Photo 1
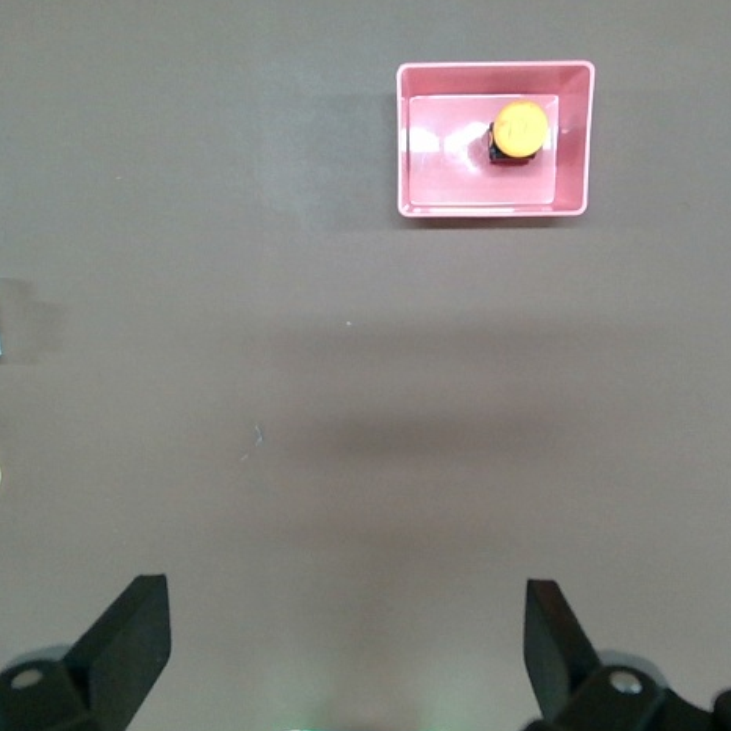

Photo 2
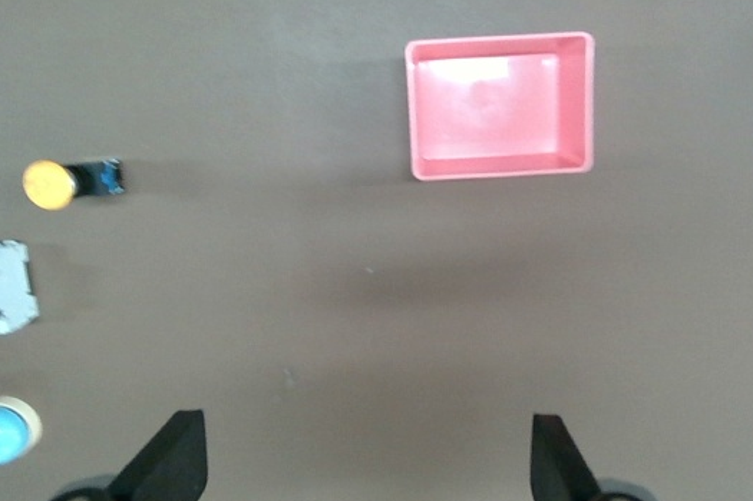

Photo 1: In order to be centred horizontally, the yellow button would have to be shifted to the left.
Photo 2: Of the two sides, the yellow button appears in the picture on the left.
